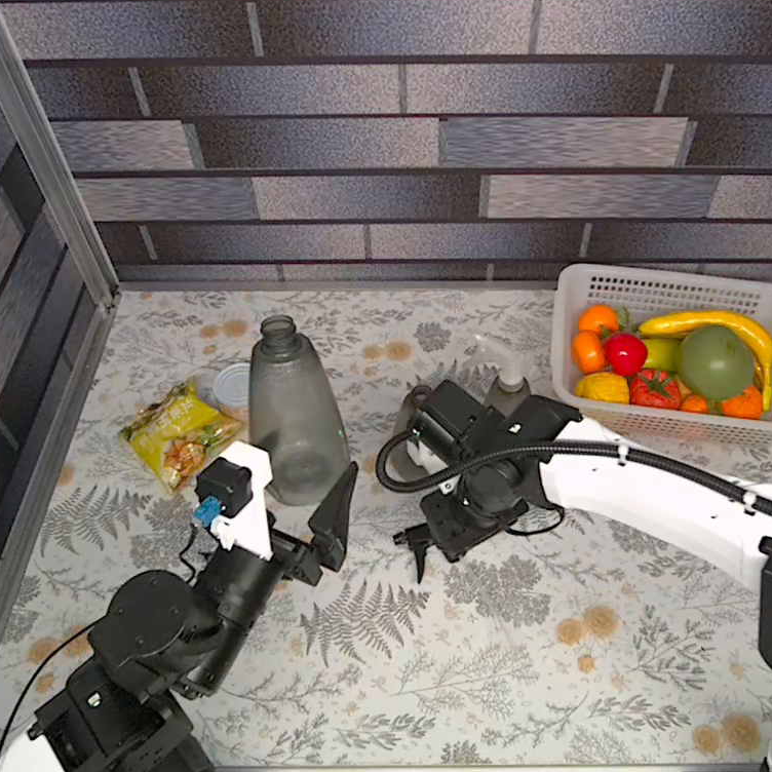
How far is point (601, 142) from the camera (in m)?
1.079
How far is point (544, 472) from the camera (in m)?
0.594
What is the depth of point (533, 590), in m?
0.911
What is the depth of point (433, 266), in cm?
125.0
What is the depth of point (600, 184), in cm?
113.4
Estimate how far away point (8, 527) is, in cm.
101.0
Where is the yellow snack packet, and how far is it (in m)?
(175, 434), 1.005 m
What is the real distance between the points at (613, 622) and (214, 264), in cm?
82.6
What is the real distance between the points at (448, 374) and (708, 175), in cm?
49.2
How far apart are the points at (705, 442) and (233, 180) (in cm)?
78.4
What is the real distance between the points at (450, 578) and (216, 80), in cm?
71.9
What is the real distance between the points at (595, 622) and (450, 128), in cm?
68.5
